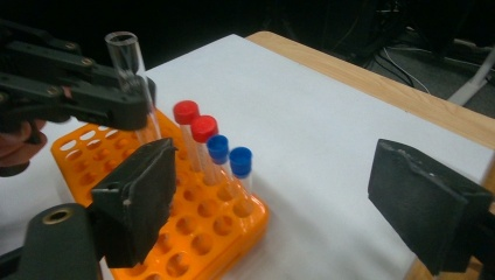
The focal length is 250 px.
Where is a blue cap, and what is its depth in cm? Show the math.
Location: (241, 154)
Opposite edges: (240, 147), (240, 177)
Size in pixels = 177 - 147 = 30 px
Physical size: about 2.1 cm
Depth = focal length * physical size / size in pixels = 250 * 2.1 / 30 = 17.5 cm
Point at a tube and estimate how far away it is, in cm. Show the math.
Location: (123, 43)
Opposite edges: (123, 89), (148, 82)
Size in pixels = sqrt((148 - 123)^2 + (89 - 82)^2) = 26 px
Physical size: about 1.4 cm
Depth = focal length * physical size / size in pixels = 250 * 1.4 / 26 = 13.5 cm
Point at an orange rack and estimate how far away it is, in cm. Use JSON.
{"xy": [208, 236], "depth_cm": 20.5}
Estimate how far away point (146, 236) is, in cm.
7.2
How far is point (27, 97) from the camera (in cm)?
12.9
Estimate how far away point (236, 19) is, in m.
1.409
